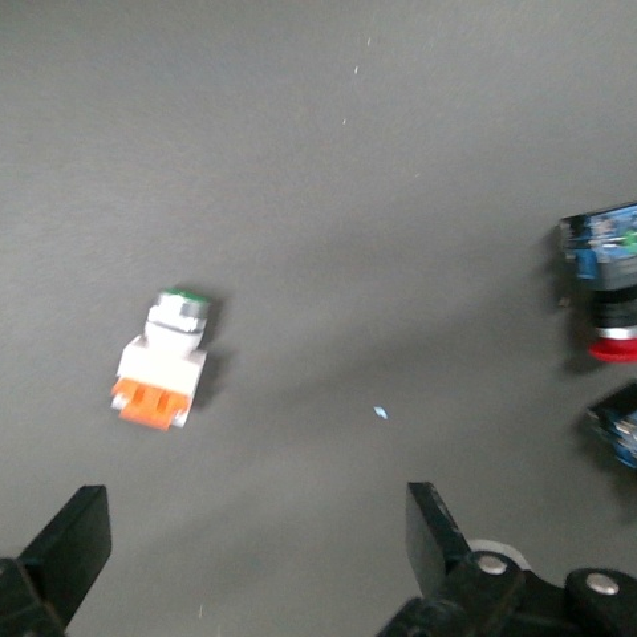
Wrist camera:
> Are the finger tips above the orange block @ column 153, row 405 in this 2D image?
no
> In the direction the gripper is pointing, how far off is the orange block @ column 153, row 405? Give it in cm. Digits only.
8.5
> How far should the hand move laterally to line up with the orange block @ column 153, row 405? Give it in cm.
left by 5.7
